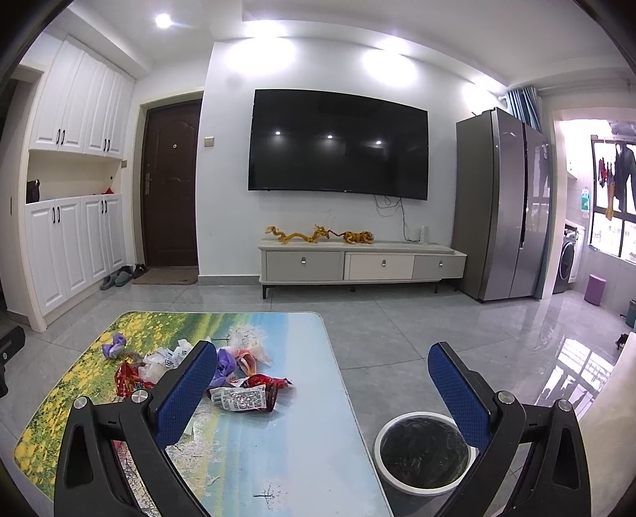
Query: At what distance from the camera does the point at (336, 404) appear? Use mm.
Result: Maybe 331 mm.
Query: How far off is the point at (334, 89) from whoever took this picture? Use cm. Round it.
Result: Estimated at 180 cm.
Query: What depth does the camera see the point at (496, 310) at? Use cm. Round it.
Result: It's roughly 168 cm from the lens.
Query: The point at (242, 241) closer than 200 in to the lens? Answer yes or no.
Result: yes
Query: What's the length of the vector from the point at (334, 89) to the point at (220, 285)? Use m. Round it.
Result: It's about 2.02 m.
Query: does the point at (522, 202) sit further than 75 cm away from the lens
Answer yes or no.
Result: yes
